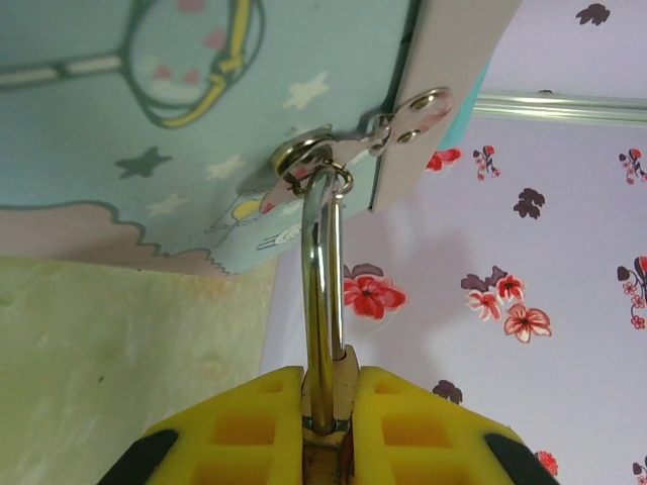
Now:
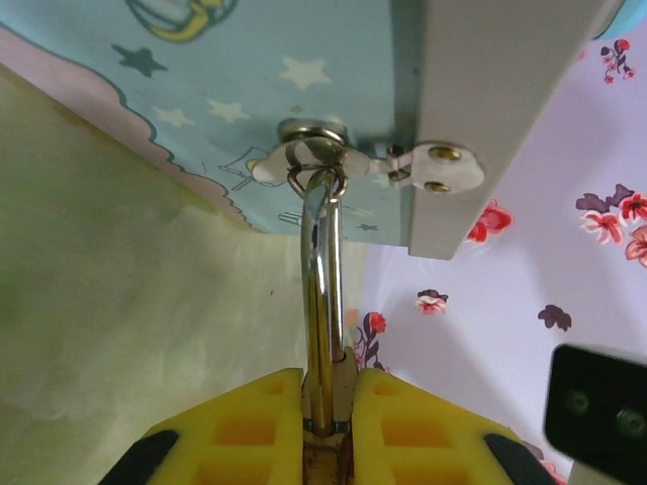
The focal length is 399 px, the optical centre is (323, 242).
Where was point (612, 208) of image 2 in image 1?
[490, 288]
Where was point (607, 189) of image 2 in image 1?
[485, 271]
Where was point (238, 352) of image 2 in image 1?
[37, 449]
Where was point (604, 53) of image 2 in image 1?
[475, 155]
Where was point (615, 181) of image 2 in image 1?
[491, 263]
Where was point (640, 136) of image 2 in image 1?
[508, 226]
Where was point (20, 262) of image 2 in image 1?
out of view
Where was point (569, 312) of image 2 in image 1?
[459, 387]
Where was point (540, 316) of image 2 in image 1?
[434, 392]
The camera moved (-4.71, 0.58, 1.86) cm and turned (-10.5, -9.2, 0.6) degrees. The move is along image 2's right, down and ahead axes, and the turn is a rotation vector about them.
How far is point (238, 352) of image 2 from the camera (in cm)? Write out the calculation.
Same point in image 1: (37, 449)
Lens distortion: small
With the camera's turn undone = (37, 449) rotated by (10.5, 9.2, -0.6) degrees = (141, 352)
Disparity in x = 141 − 238 = -97 px
Pixels from centre = 141 − 323 = -182 px
Depth = (focal length × move right − pixels from centre × move ahead) ÷ disparity = (399 × (-4.71) − (-182) × 1.86) ÷ (-97) = (-1879.29 − (-338.52)) ÷ (-97) = -1540.77 ÷ (-97) = 15.9 cm
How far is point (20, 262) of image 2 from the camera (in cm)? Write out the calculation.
Same point in image 1: out of view, so can't triangulate
Estimated depth ≈ 6.6 cm
